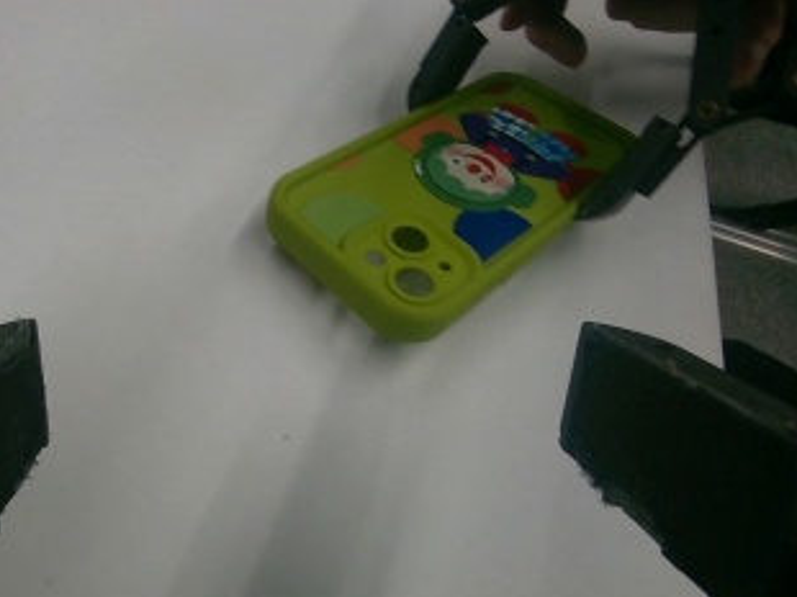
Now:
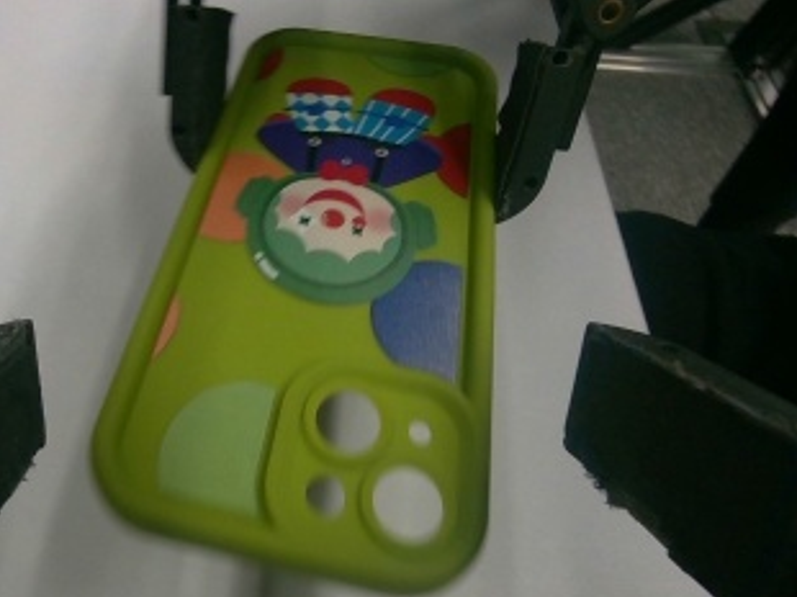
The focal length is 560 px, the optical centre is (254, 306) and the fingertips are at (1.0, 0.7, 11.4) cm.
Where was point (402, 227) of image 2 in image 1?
[512, 193]
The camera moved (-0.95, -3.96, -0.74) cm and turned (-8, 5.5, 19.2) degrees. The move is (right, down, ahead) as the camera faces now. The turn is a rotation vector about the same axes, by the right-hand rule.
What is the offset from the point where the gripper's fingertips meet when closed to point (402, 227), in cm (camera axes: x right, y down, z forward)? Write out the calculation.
In image 1: (512, 193)
Lens distortion: small
With the camera's turn undone = (512, 193) rotated by (8, -5.5, -19.2) degrees = (397, 43)
Parallax in y = 43 - 227 = -184 px
Pixels from centre = 43 - 306 = -263 px
Depth = (focal length × move down - pixels from centre × move ahead) / parallax = (560 × (-3.96) - (-263) × (-0.74)) / (-184) = (-2217.6 - 194.62) / (-184) = -2412.22 / (-184) = 13.1 cm
Right of the camera = (x - centre x) × depth / focal length = (402 - 254) × 13.1 / 560 = 3.5 cm
Down from the camera = (y - centre y) × depth / focal length = (227 - 306) × 13.1 / 560 = -1.8 cm
Offset = (right, down, depth) - fingertips = (3.5, -1.8, 13.1) - (1.0, 0.7, 11.4) = (2.5, -2.5, 1.7) cm
Between the fingers? no
